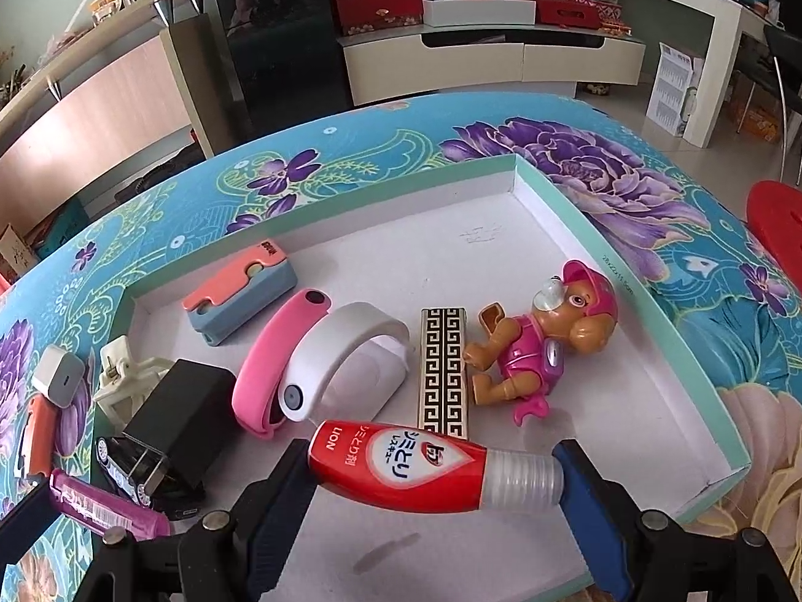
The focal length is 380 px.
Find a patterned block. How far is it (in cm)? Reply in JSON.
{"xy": [444, 378], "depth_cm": 15.5}
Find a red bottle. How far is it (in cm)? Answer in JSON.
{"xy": [408, 467], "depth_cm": 10.0}
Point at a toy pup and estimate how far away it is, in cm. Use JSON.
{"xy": [537, 347], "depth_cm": 15.0}
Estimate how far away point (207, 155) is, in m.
0.766
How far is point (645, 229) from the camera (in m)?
0.216
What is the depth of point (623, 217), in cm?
22.6
